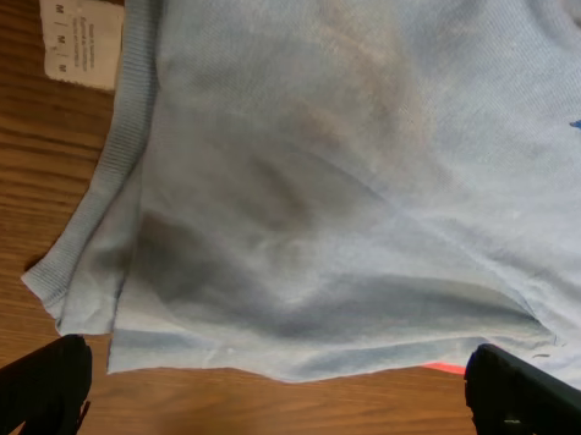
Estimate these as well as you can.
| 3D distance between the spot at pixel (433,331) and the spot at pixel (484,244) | 64 mm |
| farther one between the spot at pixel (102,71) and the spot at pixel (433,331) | the spot at pixel (433,331) |
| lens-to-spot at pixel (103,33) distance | 123 mm |
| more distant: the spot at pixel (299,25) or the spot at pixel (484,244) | the spot at pixel (484,244) |
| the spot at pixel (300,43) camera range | 130 mm |
